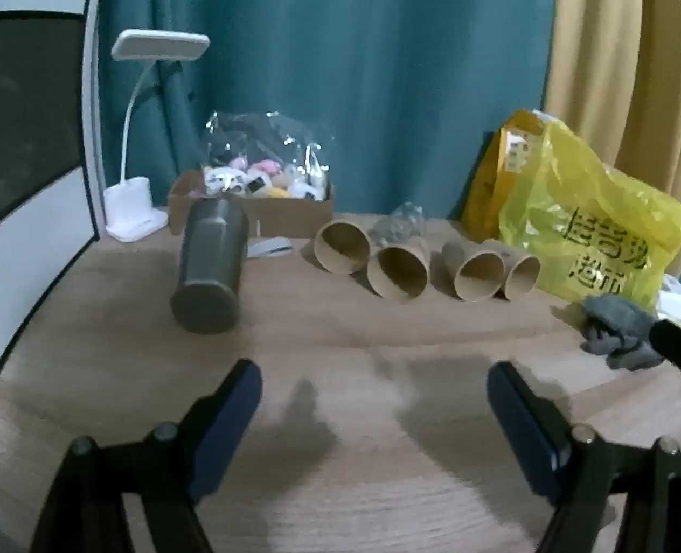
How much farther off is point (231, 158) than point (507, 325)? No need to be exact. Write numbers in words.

ten centimetres

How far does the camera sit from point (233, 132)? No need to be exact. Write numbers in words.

forty-six centimetres

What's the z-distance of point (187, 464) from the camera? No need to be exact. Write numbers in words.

seven centimetres

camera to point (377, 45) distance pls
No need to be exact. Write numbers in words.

forty-six centimetres

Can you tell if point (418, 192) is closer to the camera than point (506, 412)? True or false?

false

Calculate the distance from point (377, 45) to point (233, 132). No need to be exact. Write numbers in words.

twenty-eight centimetres

